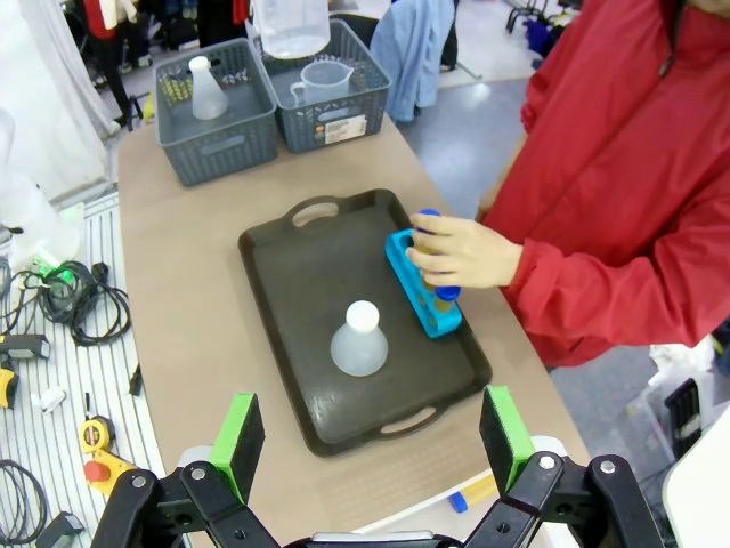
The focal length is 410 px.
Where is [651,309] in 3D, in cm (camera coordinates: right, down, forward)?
(36.5, 3.6, 44.1)

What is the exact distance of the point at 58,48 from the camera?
1328 millimetres

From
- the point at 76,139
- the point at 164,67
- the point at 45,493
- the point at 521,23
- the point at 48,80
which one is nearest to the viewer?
the point at 45,493

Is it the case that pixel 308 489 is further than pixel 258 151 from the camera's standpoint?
No

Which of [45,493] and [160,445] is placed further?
[45,493]

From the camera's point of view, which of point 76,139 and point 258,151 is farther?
point 76,139

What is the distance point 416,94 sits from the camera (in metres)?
1.843

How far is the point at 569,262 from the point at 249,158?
59.0 cm

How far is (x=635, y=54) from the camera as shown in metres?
0.386

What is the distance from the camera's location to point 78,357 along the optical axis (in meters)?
0.713

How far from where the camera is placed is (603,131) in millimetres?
470

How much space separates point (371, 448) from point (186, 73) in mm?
864

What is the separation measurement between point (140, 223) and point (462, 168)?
5.544 feet

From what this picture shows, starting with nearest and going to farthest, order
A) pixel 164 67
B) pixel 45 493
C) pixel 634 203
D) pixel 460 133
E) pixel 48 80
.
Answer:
pixel 634 203 → pixel 45 493 → pixel 164 67 → pixel 48 80 → pixel 460 133

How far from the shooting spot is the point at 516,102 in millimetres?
2362

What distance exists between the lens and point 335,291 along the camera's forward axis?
2.153ft

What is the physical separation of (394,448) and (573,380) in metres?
1.256

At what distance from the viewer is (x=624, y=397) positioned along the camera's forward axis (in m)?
1.469

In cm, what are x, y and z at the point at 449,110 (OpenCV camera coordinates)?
(49.4, -100.4, 225.8)

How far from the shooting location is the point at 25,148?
1.405m

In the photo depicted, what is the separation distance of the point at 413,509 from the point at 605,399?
4.402 ft

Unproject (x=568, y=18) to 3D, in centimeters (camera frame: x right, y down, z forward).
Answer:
(166.0, -214.9, 262.1)

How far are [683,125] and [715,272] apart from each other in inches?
7.17
